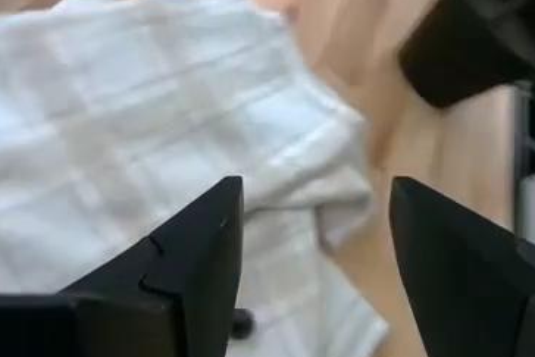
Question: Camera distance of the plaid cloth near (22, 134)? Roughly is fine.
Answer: Its depth is about 22 centimeters.

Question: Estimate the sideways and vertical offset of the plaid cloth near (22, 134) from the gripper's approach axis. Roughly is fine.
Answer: The gripper should go 13 centimeters to the left and 3 centimeters down.

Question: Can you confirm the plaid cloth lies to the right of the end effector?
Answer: No.

